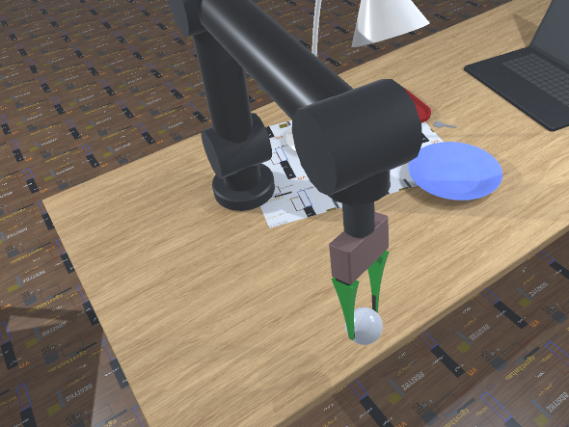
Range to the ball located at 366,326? 74.9 centimeters
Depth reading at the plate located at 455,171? 114.4 centimeters
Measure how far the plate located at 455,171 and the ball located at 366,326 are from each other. 54.3 centimeters
